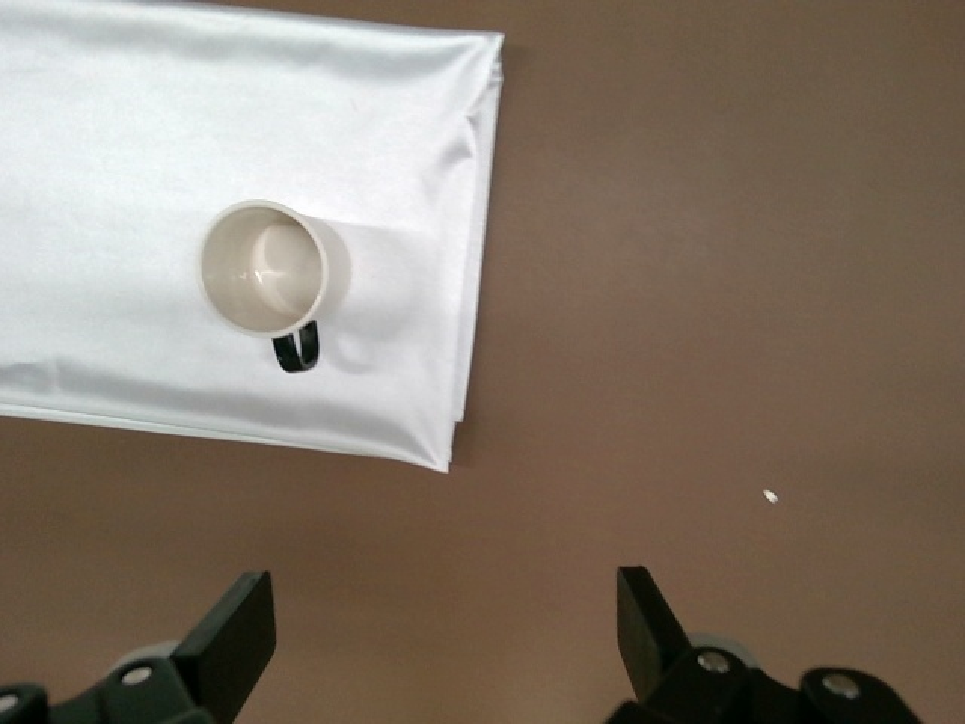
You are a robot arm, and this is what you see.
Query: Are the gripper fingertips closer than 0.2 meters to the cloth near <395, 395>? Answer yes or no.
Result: No
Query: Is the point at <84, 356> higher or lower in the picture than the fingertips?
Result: Higher
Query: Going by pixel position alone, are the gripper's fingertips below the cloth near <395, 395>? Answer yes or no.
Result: Yes
